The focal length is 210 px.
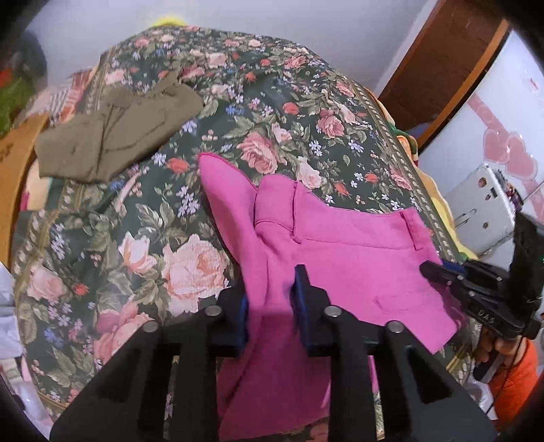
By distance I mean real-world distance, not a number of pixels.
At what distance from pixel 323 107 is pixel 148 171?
0.284 m

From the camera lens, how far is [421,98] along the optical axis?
4.606 ft

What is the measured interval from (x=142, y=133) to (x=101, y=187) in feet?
0.351

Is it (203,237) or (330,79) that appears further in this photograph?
(330,79)

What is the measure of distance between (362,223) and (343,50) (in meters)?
1.950

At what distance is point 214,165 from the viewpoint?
0.145 meters

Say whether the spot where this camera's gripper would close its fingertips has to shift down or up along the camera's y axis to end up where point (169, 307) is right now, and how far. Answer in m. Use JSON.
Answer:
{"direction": "down", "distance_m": 0.025}

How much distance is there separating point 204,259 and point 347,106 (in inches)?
16.68

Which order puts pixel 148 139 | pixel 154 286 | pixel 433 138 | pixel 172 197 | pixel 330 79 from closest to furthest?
1. pixel 154 286
2. pixel 172 197
3. pixel 148 139
4. pixel 330 79
5. pixel 433 138

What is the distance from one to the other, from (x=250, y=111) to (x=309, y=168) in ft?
0.375

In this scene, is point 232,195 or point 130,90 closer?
point 232,195

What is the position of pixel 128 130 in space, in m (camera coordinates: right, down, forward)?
(-0.243, -0.149, 0.264)

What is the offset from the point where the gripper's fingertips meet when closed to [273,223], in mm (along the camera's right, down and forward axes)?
(0, -32, 10)

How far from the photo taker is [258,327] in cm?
9.4

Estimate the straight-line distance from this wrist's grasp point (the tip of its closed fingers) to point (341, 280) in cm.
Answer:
5.1

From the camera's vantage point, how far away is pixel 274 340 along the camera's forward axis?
0.095m

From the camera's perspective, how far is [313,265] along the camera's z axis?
13.7 cm

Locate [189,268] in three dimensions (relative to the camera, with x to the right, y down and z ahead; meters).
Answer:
(-0.059, 0.035, 0.135)

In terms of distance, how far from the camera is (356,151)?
302 mm

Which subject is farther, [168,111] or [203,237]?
[168,111]

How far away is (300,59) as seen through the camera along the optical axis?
0.423m

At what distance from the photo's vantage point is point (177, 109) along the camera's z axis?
27.2 cm

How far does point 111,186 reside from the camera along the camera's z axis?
0.752 ft

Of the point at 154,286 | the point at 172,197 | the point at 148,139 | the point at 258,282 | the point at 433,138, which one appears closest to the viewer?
the point at 258,282

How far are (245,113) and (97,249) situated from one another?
256mm

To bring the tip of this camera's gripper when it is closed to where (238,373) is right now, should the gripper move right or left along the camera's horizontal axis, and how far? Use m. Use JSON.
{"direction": "left", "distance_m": 0.018}

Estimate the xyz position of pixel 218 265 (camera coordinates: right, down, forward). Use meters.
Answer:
(-0.038, 0.032, 0.137)
